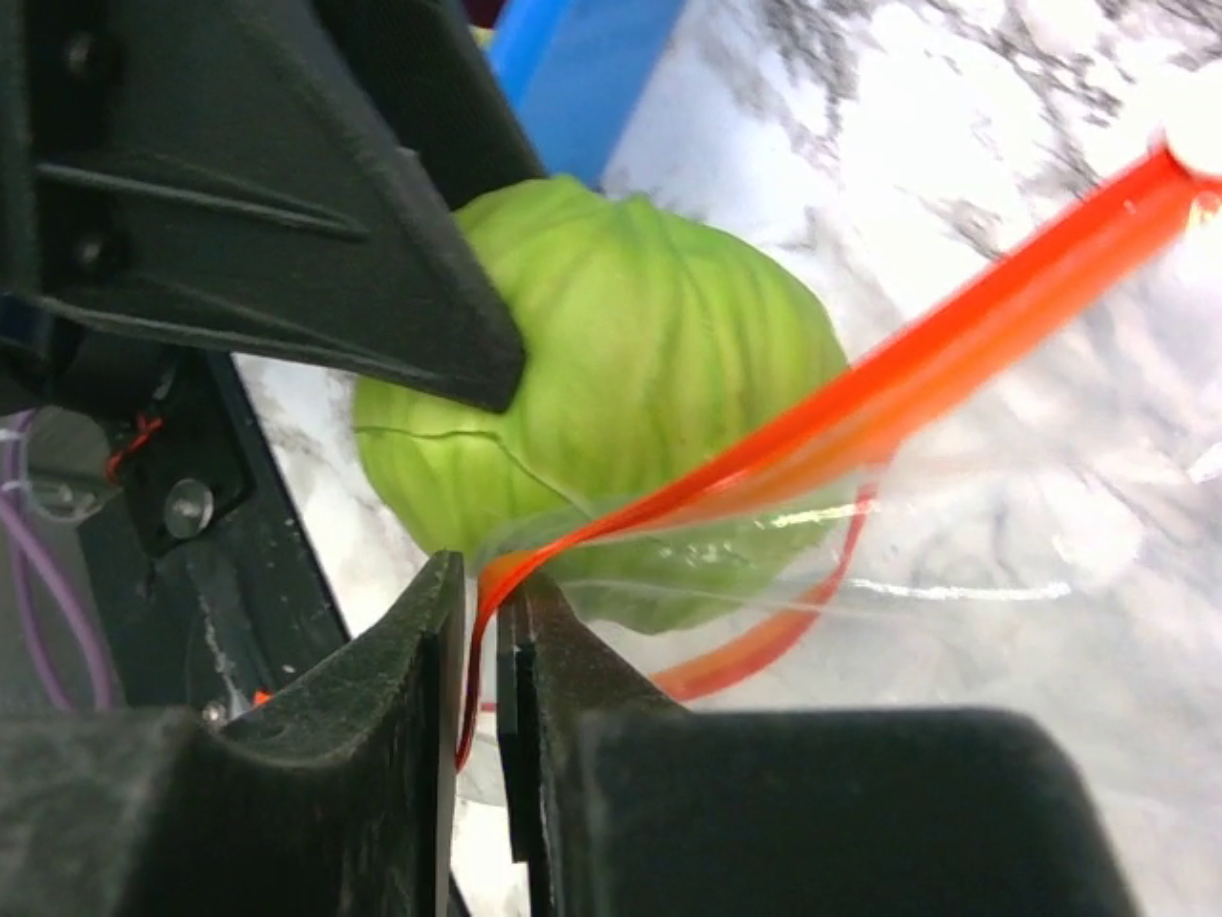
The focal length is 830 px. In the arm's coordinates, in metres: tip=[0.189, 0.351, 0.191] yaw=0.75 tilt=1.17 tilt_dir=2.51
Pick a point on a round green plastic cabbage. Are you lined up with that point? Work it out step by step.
Round green plastic cabbage: at (676, 333)
Where the gripper would land if it went straight down: (689, 622)
Error right in the picture ≈ 0.038 m
Error up in the picture ≈ 0.034 m
Picture right, in the arm's axes = (cos(yaw), sin(yaw)) = (cos(0.75), sin(0.75)) = (0.732, 0.682)
Picture up, in the arm's axes = (-sin(yaw), cos(yaw)) = (-0.682, 0.732)
Move = error right * picture right + error up * picture up = 0.038 * (0.732, 0.682) + 0.034 * (-0.682, 0.732) = (0.005, 0.051) m
New position = tip + move = (0.189, 0.351) + (0.005, 0.051) = (0.194, 0.402) m
Distance to move = sqrt(0.005^2 + 0.051^2) = 0.051 m
Lined up (within 0.02 m)? 0.051 >= 0.02, so no
